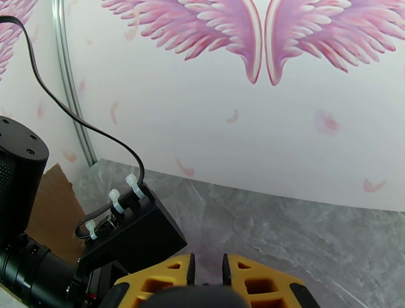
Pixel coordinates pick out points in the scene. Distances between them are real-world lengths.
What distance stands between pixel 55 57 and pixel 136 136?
1.330 ft

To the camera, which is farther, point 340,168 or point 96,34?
point 96,34

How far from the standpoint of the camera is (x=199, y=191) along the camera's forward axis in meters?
0.536

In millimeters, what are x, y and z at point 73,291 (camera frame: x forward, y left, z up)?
(89, 84, -85)

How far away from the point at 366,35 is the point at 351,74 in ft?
0.294

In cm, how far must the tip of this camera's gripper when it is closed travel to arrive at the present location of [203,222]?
37.2

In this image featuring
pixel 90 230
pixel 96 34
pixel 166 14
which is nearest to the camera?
pixel 90 230

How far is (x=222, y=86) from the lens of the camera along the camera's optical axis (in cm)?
41.6

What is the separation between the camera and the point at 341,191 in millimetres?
422

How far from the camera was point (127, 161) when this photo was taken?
0.652 m

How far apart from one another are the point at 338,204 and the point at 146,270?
1.678 ft

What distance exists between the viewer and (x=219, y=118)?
1.496ft

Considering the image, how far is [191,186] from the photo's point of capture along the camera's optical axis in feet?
1.803

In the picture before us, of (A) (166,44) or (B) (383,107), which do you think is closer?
(B) (383,107)

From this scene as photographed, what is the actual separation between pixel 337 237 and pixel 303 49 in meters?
0.383

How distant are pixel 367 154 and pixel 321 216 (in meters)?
0.176

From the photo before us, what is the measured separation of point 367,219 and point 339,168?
16.1 cm

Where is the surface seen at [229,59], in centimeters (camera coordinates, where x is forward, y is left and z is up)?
(38.2, -4.1, 18.2)

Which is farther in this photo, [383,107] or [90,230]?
[383,107]

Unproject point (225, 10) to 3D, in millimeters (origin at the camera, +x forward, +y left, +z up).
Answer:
(330, -33, 269)

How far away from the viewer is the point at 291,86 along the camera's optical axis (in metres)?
0.364

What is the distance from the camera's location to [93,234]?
0.106 m

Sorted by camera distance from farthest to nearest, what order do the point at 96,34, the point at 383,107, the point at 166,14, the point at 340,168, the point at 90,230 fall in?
1. the point at 96,34
2. the point at 340,168
3. the point at 166,14
4. the point at 383,107
5. the point at 90,230

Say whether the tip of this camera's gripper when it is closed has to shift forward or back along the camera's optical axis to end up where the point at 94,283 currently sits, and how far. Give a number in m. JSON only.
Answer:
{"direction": "forward", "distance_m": 0.022}

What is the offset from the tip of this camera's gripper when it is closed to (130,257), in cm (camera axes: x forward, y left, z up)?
(1.6, 4.7, -1.0)

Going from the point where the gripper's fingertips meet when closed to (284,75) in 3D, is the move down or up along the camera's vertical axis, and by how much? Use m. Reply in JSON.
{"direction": "up", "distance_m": 0.195}

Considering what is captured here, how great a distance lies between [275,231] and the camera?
40.6 centimetres
